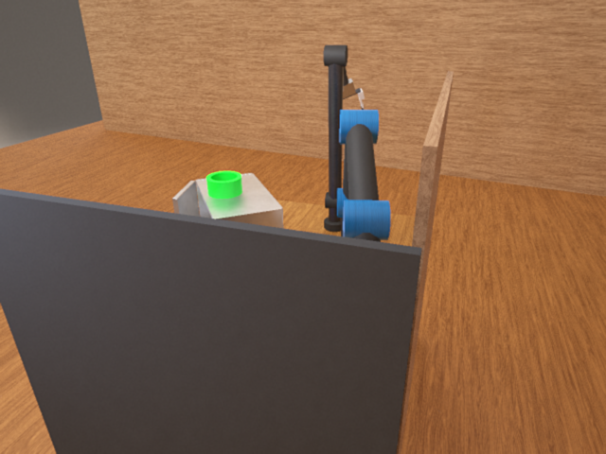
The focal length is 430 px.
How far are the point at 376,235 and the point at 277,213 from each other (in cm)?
27.2

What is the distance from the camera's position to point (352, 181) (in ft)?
3.594

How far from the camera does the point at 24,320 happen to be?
83.8 centimetres

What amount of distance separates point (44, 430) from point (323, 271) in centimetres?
156.6

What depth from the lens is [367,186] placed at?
1065mm

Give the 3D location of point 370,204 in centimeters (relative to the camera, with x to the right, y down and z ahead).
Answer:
(15.9, -5.2, 101.6)

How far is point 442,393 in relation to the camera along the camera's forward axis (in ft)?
5.664

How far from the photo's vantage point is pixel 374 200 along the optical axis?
1.034 metres

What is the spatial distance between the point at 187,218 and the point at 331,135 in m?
0.963

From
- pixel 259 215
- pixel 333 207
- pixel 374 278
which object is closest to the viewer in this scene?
pixel 374 278

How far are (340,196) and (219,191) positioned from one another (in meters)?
0.400

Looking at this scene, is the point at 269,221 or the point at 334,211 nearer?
the point at 269,221

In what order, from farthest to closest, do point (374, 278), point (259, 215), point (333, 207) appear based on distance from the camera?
point (333, 207) → point (259, 215) → point (374, 278)

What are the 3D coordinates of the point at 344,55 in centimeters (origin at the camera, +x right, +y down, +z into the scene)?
(12.7, -53.0, 133.7)

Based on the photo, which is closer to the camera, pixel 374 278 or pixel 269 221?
pixel 374 278

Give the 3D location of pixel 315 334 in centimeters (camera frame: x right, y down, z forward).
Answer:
(1.8, 15.3, 61.7)

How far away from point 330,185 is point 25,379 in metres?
1.508

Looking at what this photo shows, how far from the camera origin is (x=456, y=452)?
1.492 metres

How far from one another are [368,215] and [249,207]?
1.073 ft

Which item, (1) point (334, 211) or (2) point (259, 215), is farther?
(1) point (334, 211)

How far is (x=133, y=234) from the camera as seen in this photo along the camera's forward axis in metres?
0.651

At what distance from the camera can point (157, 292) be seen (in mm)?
686

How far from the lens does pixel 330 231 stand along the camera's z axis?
1.659 meters
